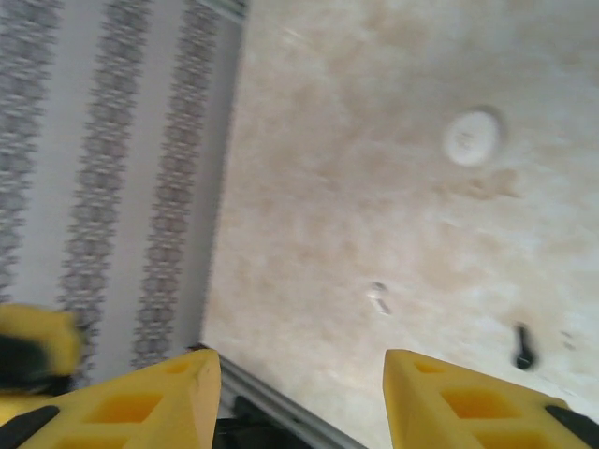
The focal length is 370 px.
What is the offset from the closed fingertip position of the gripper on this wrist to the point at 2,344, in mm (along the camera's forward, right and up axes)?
(43, -112, -8)

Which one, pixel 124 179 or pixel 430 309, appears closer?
pixel 430 309

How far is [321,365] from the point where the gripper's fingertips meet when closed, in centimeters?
38.5

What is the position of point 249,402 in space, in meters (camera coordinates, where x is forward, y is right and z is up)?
(0.551, -0.076, -0.262)

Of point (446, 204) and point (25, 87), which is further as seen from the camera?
point (25, 87)

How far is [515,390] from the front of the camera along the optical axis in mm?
69

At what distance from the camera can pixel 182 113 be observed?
736mm

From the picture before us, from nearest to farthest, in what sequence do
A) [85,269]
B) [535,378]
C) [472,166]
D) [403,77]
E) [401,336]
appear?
[535,378]
[472,166]
[401,336]
[403,77]
[85,269]

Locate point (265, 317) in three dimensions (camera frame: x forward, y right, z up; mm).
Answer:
(556, -52, -135)

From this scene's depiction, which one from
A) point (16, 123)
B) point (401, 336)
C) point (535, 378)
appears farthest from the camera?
point (16, 123)

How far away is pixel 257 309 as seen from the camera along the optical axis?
0.57 m

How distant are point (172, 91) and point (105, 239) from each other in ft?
1.03

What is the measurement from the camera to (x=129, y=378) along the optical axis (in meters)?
0.07

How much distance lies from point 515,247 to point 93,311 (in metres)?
0.66

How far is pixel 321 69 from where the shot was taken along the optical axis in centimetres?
53.1

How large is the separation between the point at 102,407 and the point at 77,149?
2.210 feet

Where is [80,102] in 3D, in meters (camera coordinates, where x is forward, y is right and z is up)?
(0.622, -0.373, 0.215)

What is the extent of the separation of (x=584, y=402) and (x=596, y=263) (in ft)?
0.32

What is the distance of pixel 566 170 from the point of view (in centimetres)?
28.2

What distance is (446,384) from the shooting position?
0.233 feet

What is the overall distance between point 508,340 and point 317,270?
0.784ft

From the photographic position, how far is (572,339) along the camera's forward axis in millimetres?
265

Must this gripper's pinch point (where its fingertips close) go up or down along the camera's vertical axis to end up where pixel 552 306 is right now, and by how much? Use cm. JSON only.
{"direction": "down", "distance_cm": 2.4}

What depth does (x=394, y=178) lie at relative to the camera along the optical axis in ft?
1.34

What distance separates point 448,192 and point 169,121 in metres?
0.57

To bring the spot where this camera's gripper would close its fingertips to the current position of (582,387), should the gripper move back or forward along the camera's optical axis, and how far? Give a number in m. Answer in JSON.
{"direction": "forward", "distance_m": 0.164}

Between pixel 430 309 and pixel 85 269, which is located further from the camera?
pixel 85 269
